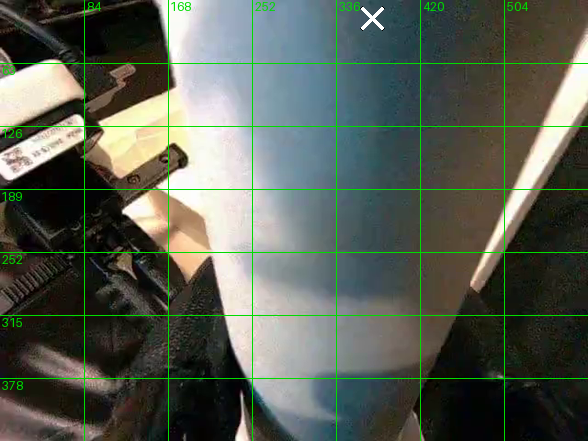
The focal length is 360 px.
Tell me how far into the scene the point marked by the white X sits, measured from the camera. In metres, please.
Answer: 0.033
